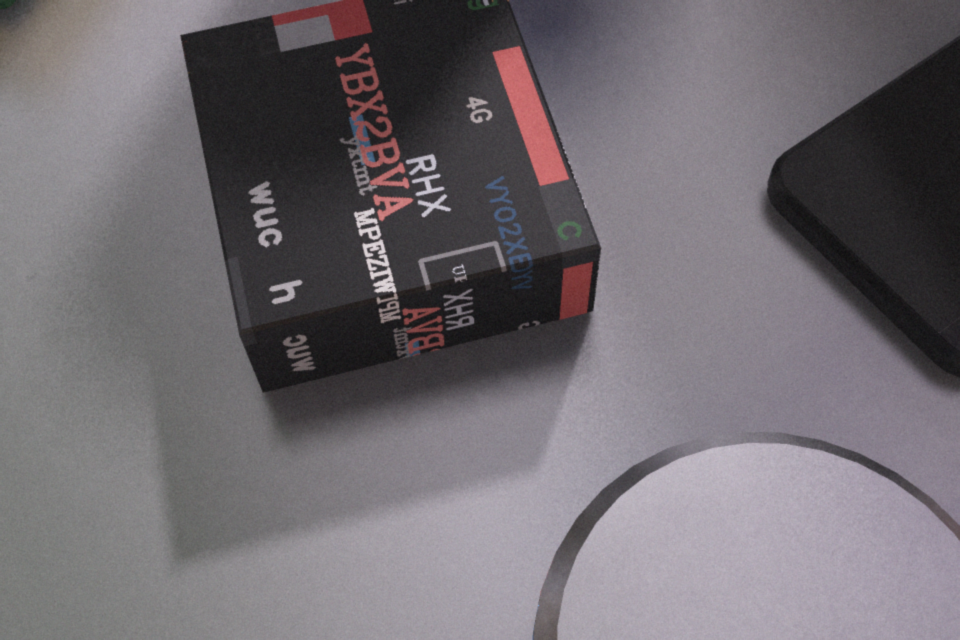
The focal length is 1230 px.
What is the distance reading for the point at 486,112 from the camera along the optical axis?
0.272 metres

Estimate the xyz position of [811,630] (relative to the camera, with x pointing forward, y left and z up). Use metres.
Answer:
(0.209, -0.057, -0.053)

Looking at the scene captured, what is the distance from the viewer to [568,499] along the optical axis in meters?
0.258

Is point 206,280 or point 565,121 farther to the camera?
point 565,121

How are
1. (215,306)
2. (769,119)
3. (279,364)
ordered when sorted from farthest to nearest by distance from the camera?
(769,119), (215,306), (279,364)

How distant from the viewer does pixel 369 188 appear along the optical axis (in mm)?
263

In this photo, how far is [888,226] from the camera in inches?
11.01

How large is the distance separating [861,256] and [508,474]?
9.4 centimetres

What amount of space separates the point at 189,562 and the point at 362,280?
0.224ft

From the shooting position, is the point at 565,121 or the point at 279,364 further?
the point at 565,121

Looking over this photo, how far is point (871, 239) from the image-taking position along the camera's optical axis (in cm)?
27.8

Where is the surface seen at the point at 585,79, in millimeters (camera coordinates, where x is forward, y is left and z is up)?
(312, -27, 61)

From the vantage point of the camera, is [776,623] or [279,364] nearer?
[776,623]

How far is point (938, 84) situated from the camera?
0.980 feet

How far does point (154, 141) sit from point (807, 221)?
6.28 inches

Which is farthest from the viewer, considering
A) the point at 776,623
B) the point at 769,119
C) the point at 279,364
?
the point at 769,119

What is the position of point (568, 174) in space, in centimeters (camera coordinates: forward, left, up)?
(26.3, -1.9, 3.1)

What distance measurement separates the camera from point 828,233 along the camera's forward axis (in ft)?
0.917

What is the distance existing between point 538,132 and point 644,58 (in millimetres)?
61

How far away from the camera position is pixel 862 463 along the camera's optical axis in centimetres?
22.4

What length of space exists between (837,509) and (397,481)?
0.300 feet

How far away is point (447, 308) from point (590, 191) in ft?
0.186

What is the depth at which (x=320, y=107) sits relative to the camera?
27.3 centimetres
